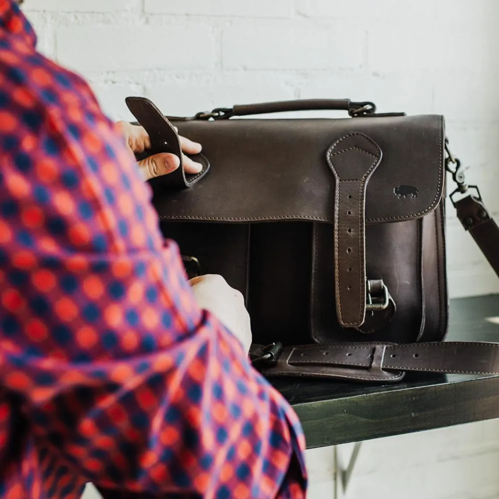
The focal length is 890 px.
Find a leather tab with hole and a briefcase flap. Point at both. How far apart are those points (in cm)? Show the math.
Leather tab with hole: at (352, 222), depth: about 107.7 cm
Briefcase flap: at (305, 171), depth: about 111.1 cm
Offset in the image plane: about 8.4 cm
Depth offset = 111.1 - 107.7 = 3.4 cm
Total distance = sqrt(offset in the image plane^2 + depth offset^2) = sqrt(8.4^2 + 3.4^2) = 9.1 cm
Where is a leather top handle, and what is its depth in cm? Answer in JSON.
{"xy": [290, 108], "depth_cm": 121.0}
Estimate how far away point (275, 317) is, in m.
1.133
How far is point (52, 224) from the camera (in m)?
0.670
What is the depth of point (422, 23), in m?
1.391
